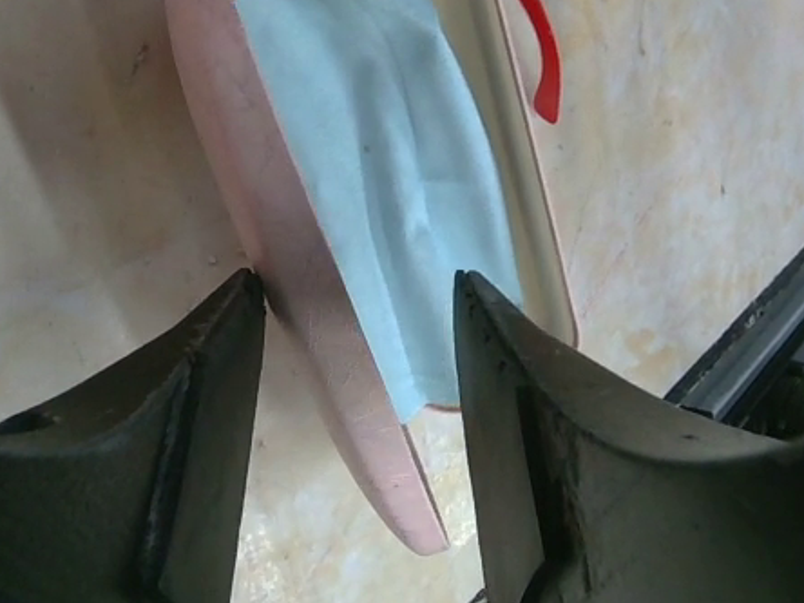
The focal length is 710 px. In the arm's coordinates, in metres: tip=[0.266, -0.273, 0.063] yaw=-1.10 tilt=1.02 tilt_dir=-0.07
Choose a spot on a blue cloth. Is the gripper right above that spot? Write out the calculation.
Blue cloth: pixel (372, 102)
Going straight down, the gripper lands at: (359, 289)
Error right in the picture ≈ 0.024 m
Error up in the picture ≈ 0.042 m
Picture right, in the arm's axes = (cos(yaw), sin(yaw)) = (cos(-1.10), sin(-1.10)) = (0.454, -0.891)
Picture up, in the arm's axes = (-sin(yaw), cos(yaw)) = (0.891, 0.454)
Move = error right · picture right + error up · picture up = 0.024 · (0.454, -0.891) + 0.042 · (0.891, 0.454) = (0.048, -0.002) m
Goal = tip + move = (0.266, -0.273) + (0.048, -0.002) = (0.314, -0.275) m
Distance to move = √(0.048² + (-0.002)²) = 0.048 m
Lined up (within 0.02 m)? 0.048 ≥ 0.02, so no
